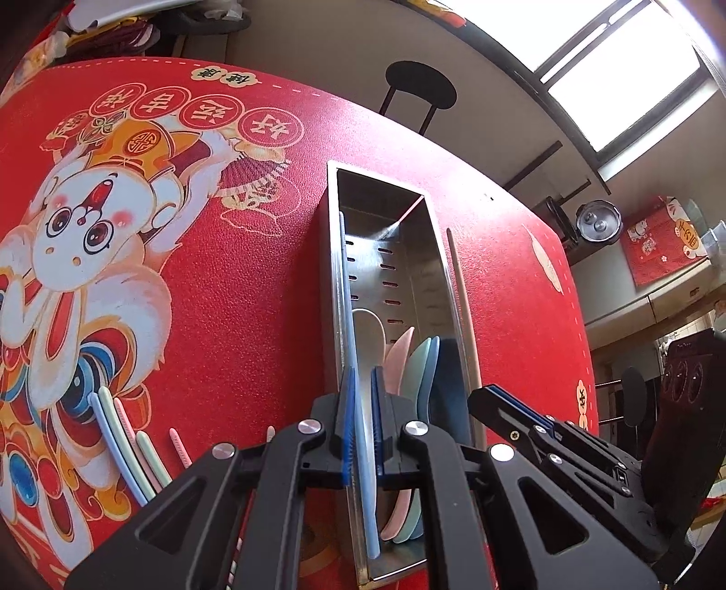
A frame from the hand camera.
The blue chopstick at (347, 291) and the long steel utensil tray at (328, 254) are 2.8cm apart.
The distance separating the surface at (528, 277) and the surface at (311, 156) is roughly 33.0cm.
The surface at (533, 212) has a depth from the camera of 106.7cm.
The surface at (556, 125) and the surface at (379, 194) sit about 124.5cm from each other.
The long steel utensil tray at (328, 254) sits 16.7cm from the camera.
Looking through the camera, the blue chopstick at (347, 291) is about 15.6cm away.
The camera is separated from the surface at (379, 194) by 22.6cm.
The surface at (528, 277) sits 35.4cm from the camera.
